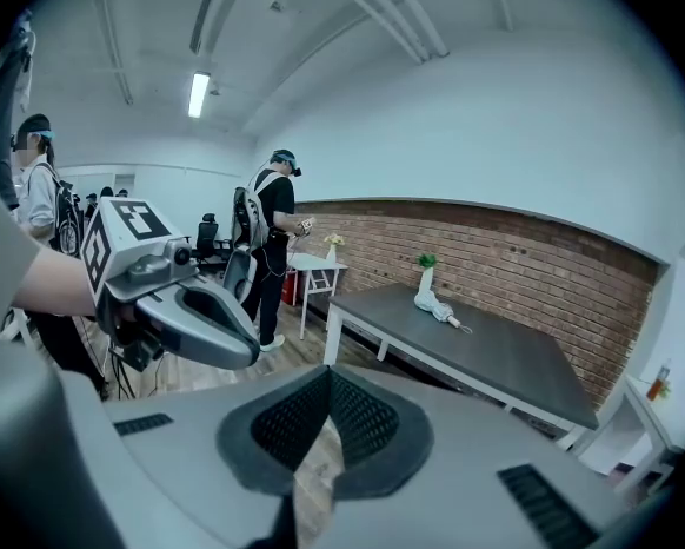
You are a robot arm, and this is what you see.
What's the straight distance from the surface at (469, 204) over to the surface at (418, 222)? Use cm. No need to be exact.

41 centimetres

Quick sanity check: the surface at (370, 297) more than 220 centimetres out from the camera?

No

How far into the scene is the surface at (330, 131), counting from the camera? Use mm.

1806 millimetres

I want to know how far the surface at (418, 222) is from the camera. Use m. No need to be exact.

1.36 metres

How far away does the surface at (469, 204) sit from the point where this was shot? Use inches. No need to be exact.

40 inches

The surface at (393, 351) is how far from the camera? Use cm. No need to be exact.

150 centimetres

